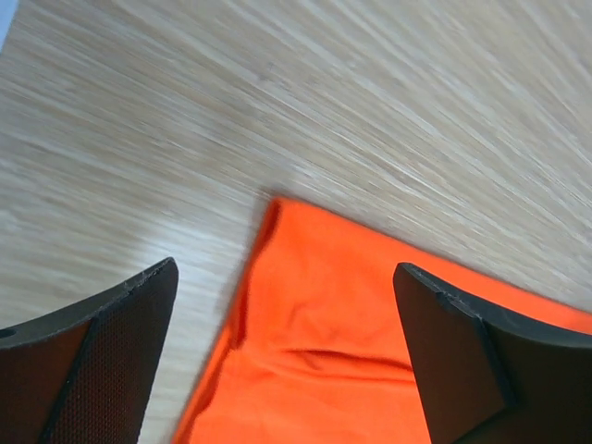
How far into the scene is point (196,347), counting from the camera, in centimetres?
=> 23.4 cm from the camera.
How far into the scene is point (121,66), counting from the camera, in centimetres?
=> 17.6 cm from the camera.
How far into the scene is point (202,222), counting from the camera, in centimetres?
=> 21.3 cm from the camera.
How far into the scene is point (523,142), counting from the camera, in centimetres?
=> 30.2 cm from the camera.
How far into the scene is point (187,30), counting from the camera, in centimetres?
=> 18.2 cm from the camera.
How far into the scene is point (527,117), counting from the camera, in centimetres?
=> 29.6 cm from the camera.
